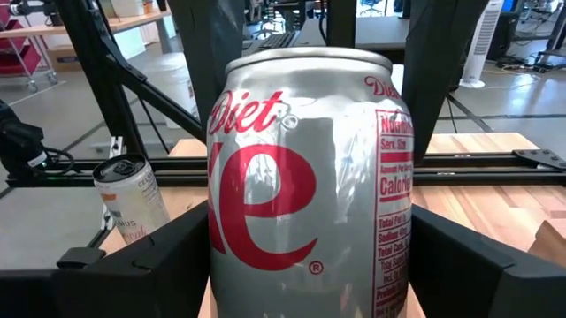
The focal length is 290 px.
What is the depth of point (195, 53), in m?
0.101
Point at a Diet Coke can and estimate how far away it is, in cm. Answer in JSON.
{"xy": [309, 127], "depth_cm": 6.9}
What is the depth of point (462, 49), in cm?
8.6
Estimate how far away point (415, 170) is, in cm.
50.8
